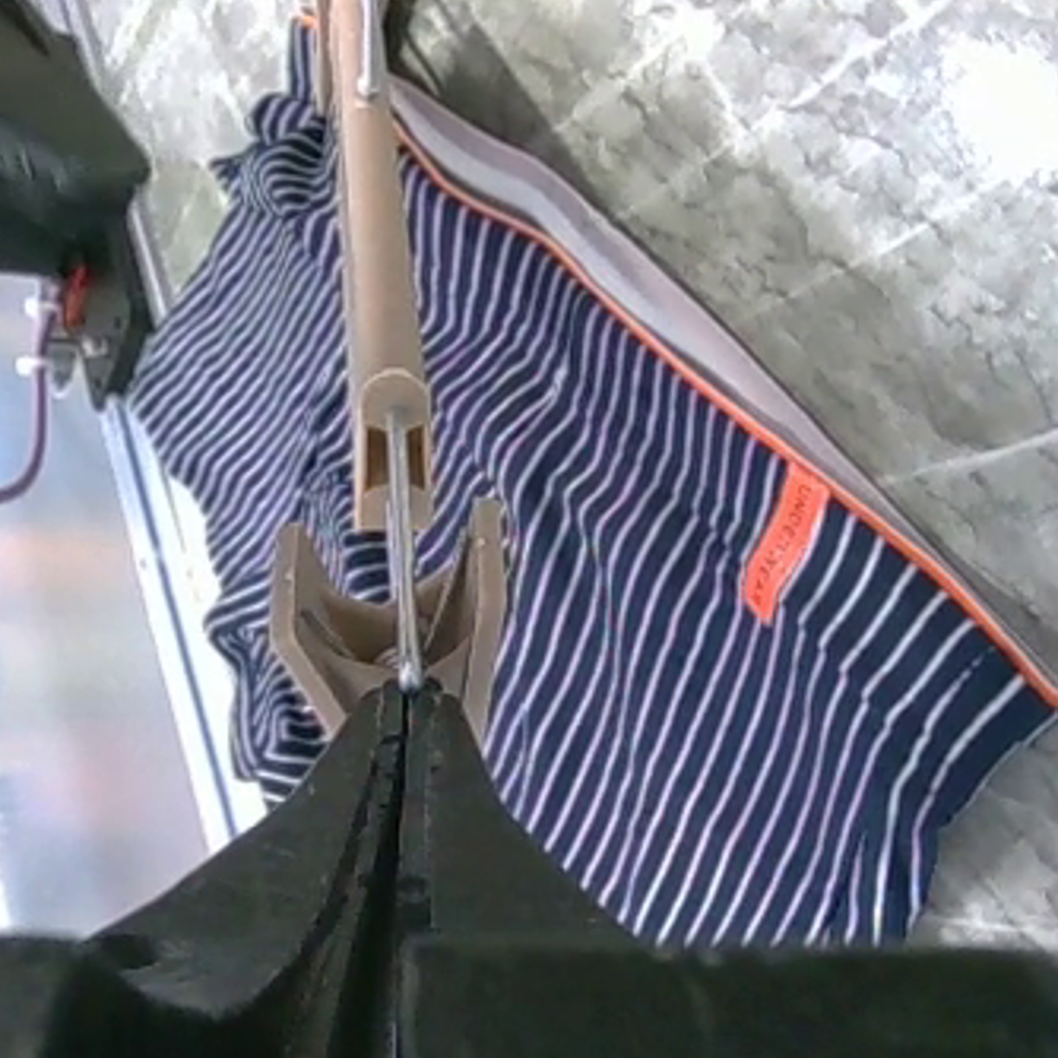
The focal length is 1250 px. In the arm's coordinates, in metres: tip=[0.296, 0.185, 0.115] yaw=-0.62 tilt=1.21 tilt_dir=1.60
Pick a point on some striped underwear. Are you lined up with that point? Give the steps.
Striped underwear: at (758, 692)
Spot straight below the gripper: (933, 669)
Offset right in the image ≈ -0.044 m
Offset up in the image ≈ -0.009 m
Image right, in the arm's axes = (cos(yaw), sin(yaw)) = (cos(-0.62), sin(-0.62)) = (0.814, -0.581)
Image up, in the arm's axes = (-sin(yaw), cos(yaw)) = (0.581, 0.814)
Move = offset right × image right + offset up × image up = -0.044 × (0.814, -0.581) + (-0.009) × (0.581, 0.814) = (-0.041, 0.018) m
New position = tip + move = (0.296, 0.185) + (-0.041, 0.018) = (0.255, 0.203) m
Length of the move = √((-0.041)² + 0.018²) = 0.045 m
Lined up (within 0.02 m)? 0.045 ≥ 0.02, so no
